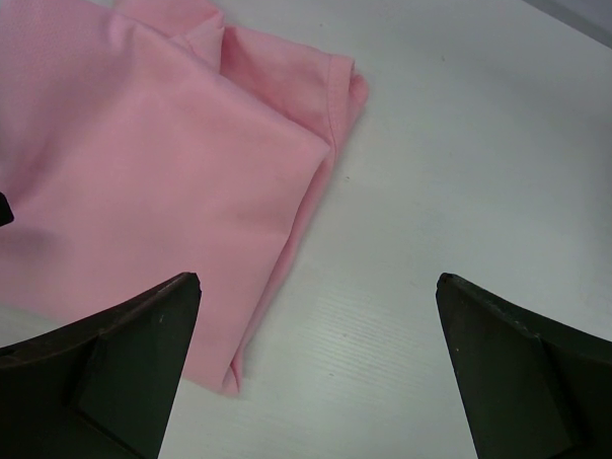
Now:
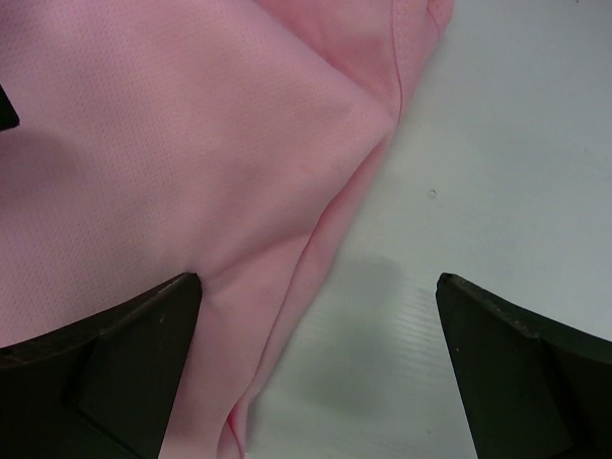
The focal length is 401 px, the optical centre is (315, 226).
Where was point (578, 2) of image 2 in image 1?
[441, 57]
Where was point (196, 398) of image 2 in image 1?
hidden
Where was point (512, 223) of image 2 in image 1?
[399, 197]
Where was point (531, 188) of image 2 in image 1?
[412, 175]
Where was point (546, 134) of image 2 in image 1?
[422, 140]
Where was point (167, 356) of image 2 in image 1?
on the gripper
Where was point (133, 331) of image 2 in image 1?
on the gripper
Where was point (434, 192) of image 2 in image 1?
[346, 175]
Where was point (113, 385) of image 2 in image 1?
on the gripper
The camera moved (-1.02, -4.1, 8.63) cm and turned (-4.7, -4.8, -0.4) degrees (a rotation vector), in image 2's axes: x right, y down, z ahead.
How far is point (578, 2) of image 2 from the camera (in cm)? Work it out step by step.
Match in image 1: (441, 57)
Lens distortion: small
Corrected for the turn = (441, 57) rotated by (4.7, 4.8, 0.4) degrees = (486, 12)
Shift in x = 486 - 578 = -92 px
Pixels from centre = 486 - 315 = 171 px
Depth = (focal length × move right - pixels from centre × move ahead) / shift = (401 × (-1.02) - 171 × 8.63) / (-92) = (-409.02 - 1475.73) / (-92) = -1884.75 / (-92) = 20.5 cm
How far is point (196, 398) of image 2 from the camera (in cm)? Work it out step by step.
Match in image 1: hidden, so can't triangulate
Estimated depth ≈ 14.6 cm
